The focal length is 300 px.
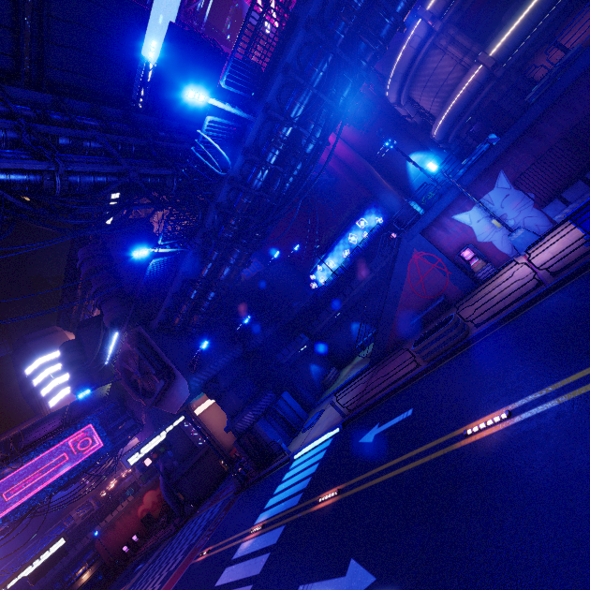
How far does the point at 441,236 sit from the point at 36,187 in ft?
59.3

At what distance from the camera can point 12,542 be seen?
44460mm

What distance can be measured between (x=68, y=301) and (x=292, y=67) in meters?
72.2

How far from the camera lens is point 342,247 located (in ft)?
108

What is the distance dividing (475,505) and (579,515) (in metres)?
1.77

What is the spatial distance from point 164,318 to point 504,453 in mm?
19775

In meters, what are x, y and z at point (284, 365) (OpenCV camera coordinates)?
(-0.92, 6.06, 25.79)

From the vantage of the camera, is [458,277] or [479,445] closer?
[479,445]

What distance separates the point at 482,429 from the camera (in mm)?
7094

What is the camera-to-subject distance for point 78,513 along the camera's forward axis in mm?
43114

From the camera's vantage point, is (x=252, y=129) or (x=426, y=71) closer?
(x=252, y=129)

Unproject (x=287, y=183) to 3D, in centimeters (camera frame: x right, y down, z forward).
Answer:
(-39, -543, 1448)

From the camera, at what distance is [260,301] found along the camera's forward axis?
97.4 ft

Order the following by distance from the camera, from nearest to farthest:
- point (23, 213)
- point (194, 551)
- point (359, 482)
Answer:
point (359, 482) < point (23, 213) < point (194, 551)

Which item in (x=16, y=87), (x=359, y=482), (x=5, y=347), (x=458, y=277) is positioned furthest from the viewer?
(x=5, y=347)

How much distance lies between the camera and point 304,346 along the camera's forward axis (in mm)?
27363

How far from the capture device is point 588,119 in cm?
1229

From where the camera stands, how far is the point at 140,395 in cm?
2158

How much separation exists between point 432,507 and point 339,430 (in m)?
9.26

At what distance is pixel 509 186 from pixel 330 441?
1538cm

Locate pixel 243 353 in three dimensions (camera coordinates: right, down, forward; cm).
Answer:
(-422, 483, 2479)

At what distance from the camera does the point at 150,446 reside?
21.1 meters

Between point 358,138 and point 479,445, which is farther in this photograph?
point 358,138
